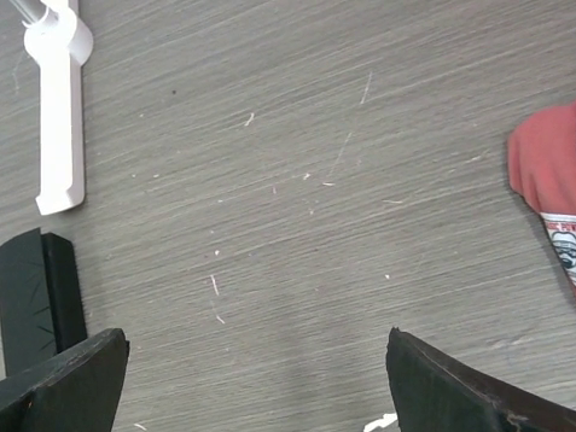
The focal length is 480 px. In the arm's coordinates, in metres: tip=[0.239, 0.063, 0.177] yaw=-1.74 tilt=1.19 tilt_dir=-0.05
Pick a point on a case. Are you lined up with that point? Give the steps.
Case: at (29, 302)
Going straight down, the gripper lands at: (337, 386)
Error right in the image ≈ -0.214 m
Error up in the image ≈ 0.063 m
Image right, in the arm's axes = (cos(yaw), sin(yaw)) = (cos(-1.74), sin(-1.74)) = (-0.168, -0.986)
Image up, in the arm's axes = (-sin(yaw), cos(yaw)) = (0.986, -0.168)
Move = error right × image right + error up × image up = -0.214 × (-0.168, -0.986) + 0.063 × (0.986, -0.168) = (0.098, 0.200) m
Target = tip + move = (0.239, 0.063) + (0.098, 0.200) = (0.337, 0.263) m
Length of the move = √(0.098² + 0.200²) = 0.223 m
Lined up (within 0.02 m)? 0.223 ≥ 0.02, so no
